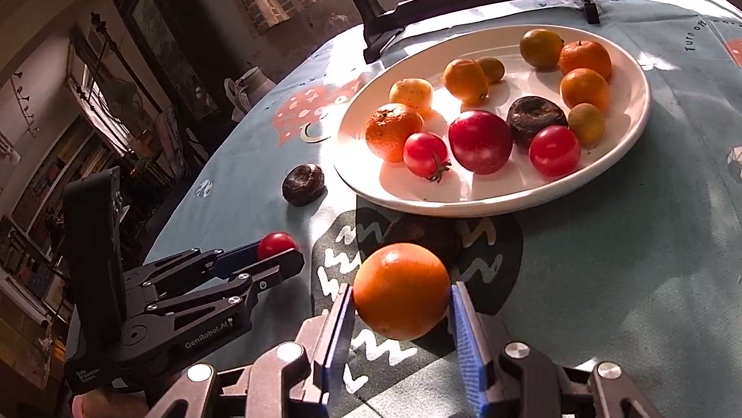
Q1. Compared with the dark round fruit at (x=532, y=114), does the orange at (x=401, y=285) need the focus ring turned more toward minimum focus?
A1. yes

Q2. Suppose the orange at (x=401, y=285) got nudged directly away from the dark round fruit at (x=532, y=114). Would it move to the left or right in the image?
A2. left

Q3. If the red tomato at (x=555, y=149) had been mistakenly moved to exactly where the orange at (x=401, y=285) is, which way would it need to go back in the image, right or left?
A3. right

